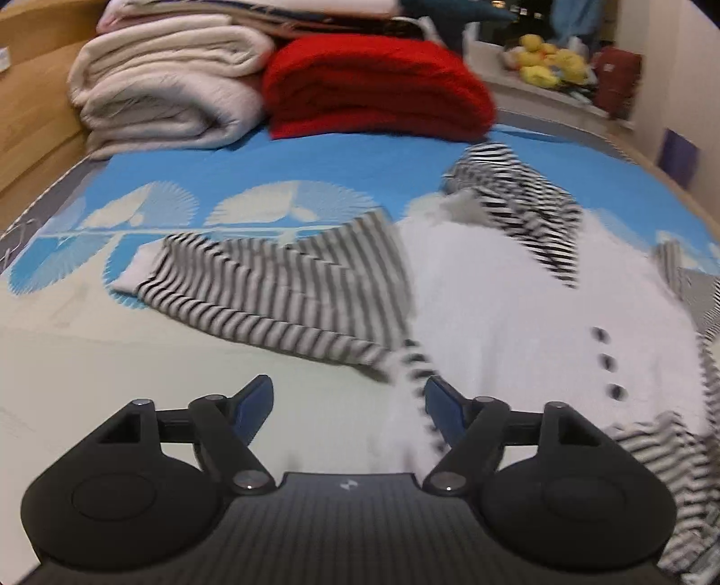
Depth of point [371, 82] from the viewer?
roughly 62.7cm
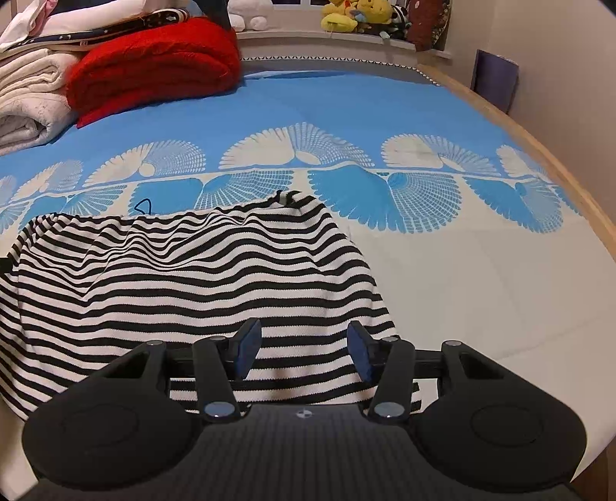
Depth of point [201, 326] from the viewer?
roughly 22.1cm
